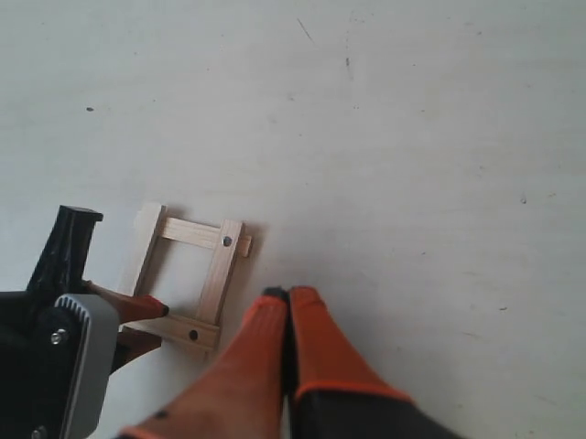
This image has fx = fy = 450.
nearer to lens (the point at (420,53) / the point at (567,383))	The point at (567,383).
farther object (the point at (145,53) | the point at (493,15))	The point at (145,53).
true distance the point at (493,15) to the point at (285,114)	8 inches.
nearest to cam (the point at (437,396)|the point at (314,391))	The point at (314,391).
Distance (the point at (145,53), the point at (437,396))	16 inches.
point-to-point distance the point at (314,391)–the point at (420,53)	15 inches.
